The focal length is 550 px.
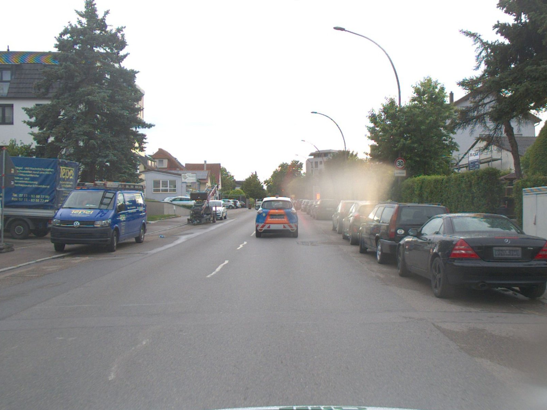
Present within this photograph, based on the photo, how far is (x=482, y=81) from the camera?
19.9m

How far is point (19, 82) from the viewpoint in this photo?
39655 millimetres

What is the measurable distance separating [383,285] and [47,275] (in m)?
6.92

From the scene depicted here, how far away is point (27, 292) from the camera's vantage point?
9571 millimetres

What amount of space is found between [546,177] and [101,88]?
23.5m

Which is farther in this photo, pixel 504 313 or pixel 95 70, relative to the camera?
pixel 95 70

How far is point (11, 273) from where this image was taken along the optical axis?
12.5 m

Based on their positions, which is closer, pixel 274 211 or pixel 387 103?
pixel 274 211

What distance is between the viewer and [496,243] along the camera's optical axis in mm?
8050

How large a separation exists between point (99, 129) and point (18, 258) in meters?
14.8

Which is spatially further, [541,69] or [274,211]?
[274,211]

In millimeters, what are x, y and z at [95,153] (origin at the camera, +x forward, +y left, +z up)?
(28194, 8959, 2493)

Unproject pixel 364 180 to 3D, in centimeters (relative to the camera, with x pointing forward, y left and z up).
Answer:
(4484, -748, 189)

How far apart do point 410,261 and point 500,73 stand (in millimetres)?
8728

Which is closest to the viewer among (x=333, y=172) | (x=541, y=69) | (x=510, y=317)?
(x=510, y=317)

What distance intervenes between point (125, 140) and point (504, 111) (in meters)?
19.9

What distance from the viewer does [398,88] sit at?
28349 millimetres

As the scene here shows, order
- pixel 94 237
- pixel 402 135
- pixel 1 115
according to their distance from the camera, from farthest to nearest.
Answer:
1. pixel 1 115
2. pixel 402 135
3. pixel 94 237

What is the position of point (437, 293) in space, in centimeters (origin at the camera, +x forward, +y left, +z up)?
(871, -260, -134)

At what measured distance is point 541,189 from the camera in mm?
11679

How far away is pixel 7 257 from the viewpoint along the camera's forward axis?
47.9ft

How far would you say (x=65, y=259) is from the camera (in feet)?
49.2

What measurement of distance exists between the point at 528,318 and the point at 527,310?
2.01 feet
